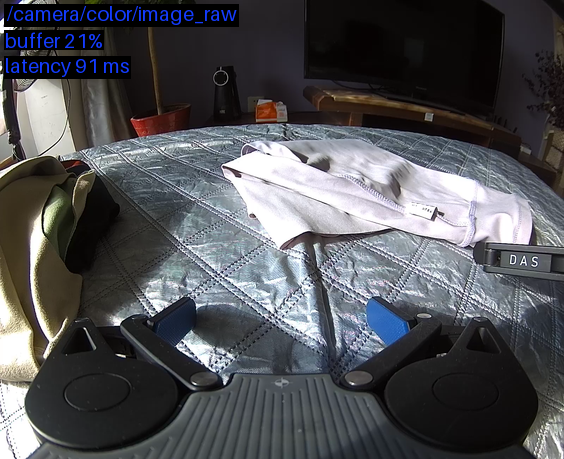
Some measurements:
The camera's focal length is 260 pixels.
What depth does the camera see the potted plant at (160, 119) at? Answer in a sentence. The estimated depth of the potted plant at (160, 119) from the camera is 81.2 centimetres.
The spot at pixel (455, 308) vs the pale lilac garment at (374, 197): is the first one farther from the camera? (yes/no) No.
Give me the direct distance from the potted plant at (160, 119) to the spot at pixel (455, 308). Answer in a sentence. From the potted plant at (160, 119) to the spot at pixel (455, 308) it is 99.5 centimetres.
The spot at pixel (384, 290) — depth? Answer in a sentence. The camera's distance to the spot at pixel (384, 290) comes out to 16.2 centimetres.
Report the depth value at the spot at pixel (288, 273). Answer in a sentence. In camera coordinates, the spot at pixel (288, 273) has a depth of 17.3 centimetres.
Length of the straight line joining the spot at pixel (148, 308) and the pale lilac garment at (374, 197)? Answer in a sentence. As the crow flies, the spot at pixel (148, 308) to the pale lilac garment at (374, 197) is 19.9 centimetres.
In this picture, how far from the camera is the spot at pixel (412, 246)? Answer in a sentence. The spot at pixel (412, 246) sits 19.5 centimetres from the camera.
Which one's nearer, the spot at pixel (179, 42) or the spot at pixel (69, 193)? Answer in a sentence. When the spot at pixel (179, 42) and the spot at pixel (69, 193) are compared by distance to the camera, the closer is the spot at pixel (69, 193).
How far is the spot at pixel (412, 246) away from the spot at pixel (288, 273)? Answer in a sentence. The segment joining the spot at pixel (412, 246) and the spot at pixel (288, 273) has a length of 10.6 centimetres.
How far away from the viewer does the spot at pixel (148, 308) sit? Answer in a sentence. Seen from the camera, the spot at pixel (148, 308) lies at a depth of 14.9 centimetres.
